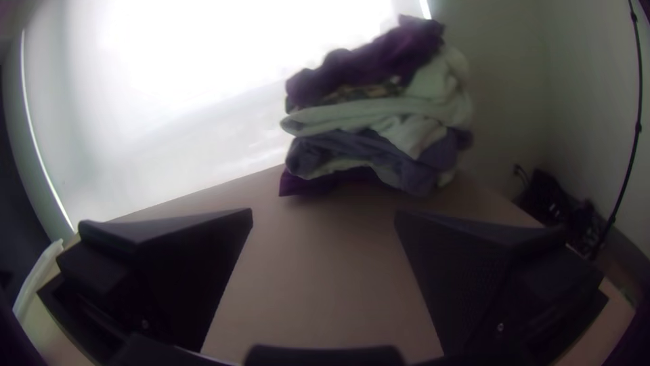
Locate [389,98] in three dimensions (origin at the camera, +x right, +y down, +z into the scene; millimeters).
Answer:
(80, -71, 277)

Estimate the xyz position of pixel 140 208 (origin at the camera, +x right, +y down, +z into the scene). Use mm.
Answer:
(-671, 192, 629)

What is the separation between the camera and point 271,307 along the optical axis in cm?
20.7

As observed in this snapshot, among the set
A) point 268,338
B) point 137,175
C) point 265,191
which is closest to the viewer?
point 268,338

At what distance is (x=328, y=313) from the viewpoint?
0.622 ft

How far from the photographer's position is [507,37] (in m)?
0.649

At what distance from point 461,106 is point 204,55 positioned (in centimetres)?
62.9

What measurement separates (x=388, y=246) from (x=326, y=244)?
0.263 ft

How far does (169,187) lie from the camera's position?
651 mm

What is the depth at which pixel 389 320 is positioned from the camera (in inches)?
6.57

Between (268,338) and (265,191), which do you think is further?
(265,191)

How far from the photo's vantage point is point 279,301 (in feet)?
0.704

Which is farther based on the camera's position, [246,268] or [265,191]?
[265,191]

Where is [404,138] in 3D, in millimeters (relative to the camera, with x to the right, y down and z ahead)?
(85, -18, 240)

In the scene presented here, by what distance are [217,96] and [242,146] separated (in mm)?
167

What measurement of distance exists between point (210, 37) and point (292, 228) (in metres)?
0.553

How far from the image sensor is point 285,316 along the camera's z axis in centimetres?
19.4

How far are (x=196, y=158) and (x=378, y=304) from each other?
65.7 cm

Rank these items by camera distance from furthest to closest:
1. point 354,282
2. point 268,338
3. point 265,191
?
point 265,191 → point 354,282 → point 268,338

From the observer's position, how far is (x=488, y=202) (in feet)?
0.849

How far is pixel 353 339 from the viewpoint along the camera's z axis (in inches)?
6.20

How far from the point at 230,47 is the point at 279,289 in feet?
1.959

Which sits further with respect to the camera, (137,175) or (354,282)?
(137,175)
